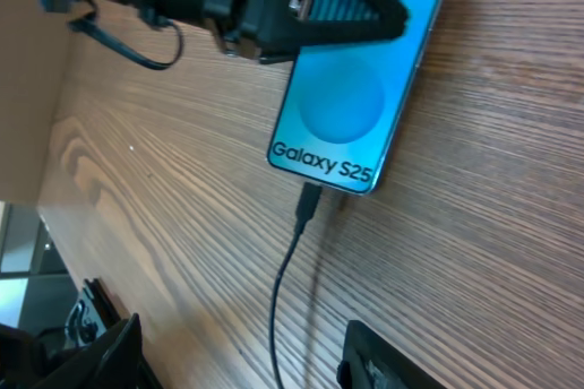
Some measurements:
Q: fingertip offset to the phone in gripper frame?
right 6.5 centimeters / up 4.5 centimeters / forward 16.3 centimeters

